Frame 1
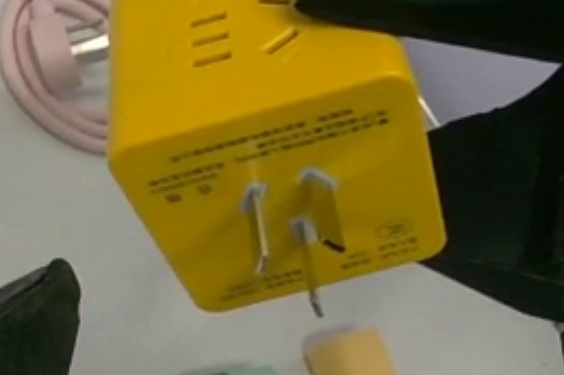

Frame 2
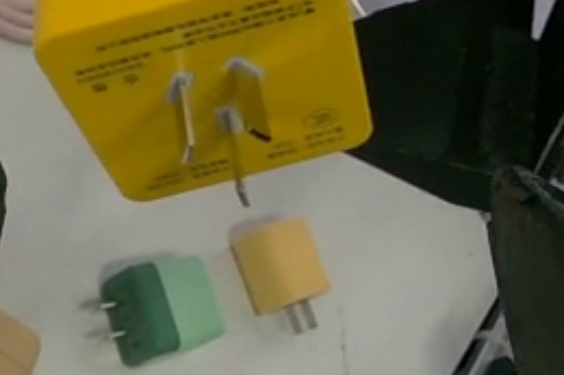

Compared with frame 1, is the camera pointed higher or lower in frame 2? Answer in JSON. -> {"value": "lower"}
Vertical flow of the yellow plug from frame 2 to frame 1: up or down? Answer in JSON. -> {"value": "down"}
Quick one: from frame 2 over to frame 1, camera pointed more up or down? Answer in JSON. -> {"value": "up"}
